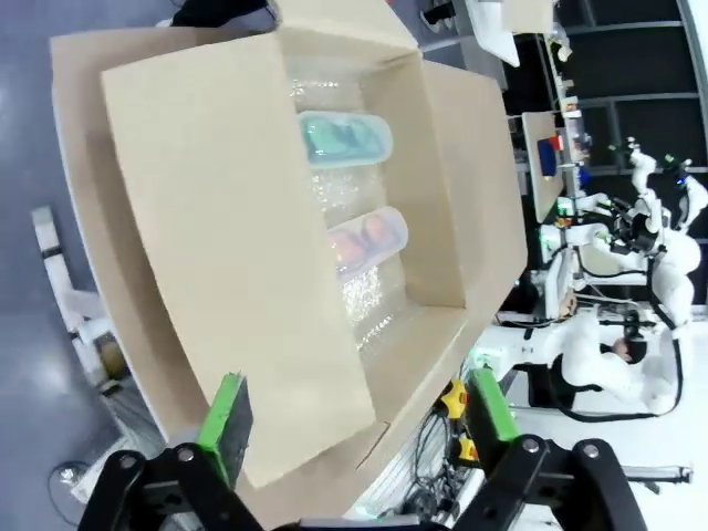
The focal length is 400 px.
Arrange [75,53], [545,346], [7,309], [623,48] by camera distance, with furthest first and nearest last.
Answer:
[623,48] → [545,346] → [7,309] → [75,53]

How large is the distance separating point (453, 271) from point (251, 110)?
1.212 feet

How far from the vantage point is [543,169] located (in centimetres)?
216.7

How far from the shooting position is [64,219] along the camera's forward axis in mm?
906

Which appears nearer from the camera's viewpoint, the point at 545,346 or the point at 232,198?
the point at 232,198

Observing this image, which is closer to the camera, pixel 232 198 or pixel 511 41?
pixel 232 198

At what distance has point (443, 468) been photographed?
3.385ft

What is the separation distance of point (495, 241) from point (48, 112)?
1.26 meters

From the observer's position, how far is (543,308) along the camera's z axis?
217.2cm

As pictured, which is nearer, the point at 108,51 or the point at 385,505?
the point at 108,51

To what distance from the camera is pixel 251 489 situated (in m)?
0.36

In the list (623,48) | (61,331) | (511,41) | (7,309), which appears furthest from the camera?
(623,48)

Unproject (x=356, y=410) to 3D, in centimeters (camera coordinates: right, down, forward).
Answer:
(0.3, 12.3, 33.9)

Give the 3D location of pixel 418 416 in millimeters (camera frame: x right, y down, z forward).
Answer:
(109, 242, 634)

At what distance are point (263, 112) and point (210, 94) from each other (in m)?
0.04

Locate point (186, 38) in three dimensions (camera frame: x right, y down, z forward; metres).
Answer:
(-0.151, -0.212, 0.298)

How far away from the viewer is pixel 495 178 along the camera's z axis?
3.137 feet

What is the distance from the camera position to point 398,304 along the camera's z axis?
1.894 ft

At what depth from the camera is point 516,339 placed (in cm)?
115.9

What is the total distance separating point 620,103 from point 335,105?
4681mm

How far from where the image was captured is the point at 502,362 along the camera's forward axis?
119.2cm

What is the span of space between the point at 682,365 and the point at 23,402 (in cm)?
184.2

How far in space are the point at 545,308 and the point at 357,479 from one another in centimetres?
200.9
